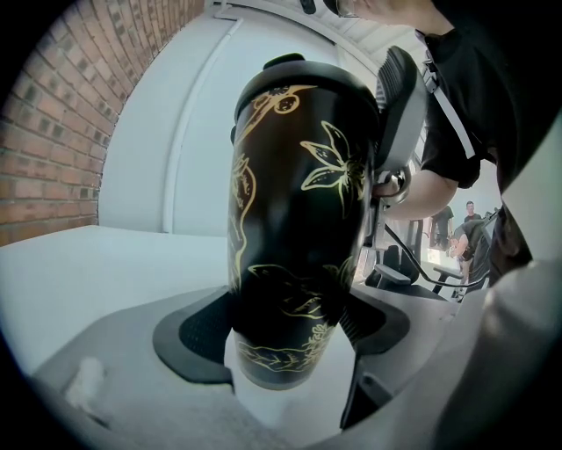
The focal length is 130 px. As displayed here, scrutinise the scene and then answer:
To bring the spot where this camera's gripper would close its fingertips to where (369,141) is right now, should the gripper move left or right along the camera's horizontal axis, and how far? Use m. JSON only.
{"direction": "right", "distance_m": 0.034}

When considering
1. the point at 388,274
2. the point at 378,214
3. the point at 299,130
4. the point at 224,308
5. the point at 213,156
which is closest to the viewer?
the point at 299,130

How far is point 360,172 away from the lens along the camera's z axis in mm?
64

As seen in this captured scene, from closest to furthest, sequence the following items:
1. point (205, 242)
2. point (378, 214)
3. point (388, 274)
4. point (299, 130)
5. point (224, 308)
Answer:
point (299, 130)
point (224, 308)
point (378, 214)
point (205, 242)
point (388, 274)

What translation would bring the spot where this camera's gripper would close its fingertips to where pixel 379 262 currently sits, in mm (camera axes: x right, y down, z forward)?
(655, 228, 662)

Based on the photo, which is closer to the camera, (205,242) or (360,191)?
(360,191)

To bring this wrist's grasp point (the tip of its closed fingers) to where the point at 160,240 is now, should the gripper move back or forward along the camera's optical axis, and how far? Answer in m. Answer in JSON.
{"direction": "forward", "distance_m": 0.230}

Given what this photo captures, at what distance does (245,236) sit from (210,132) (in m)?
0.64

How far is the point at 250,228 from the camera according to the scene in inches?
2.61

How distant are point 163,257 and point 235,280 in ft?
1.07

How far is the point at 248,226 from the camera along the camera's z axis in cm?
6.7

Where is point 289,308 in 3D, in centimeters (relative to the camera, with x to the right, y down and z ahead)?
(0.4, 5.0, 6.7)

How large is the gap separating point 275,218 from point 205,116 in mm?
695

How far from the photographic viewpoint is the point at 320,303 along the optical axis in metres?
0.07

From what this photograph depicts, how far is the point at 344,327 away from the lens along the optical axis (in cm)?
8.9

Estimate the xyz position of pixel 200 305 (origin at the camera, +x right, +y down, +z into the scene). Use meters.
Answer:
(-0.050, 0.051, 0.065)

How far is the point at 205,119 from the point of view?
45.1 centimetres

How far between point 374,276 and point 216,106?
4.242ft

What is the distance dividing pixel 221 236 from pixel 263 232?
0.54 meters

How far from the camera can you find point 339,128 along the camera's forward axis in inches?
2.20

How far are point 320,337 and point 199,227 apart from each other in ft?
1.87

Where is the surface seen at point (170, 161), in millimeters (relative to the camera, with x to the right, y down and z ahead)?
(-451, -242, 412)

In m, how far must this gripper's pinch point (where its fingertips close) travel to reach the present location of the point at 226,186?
0.53

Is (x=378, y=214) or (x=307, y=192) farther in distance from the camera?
(x=378, y=214)

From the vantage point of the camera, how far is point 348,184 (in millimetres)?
61

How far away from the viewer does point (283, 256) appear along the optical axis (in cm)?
6.3

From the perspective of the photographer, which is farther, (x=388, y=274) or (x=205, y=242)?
(x=388, y=274)
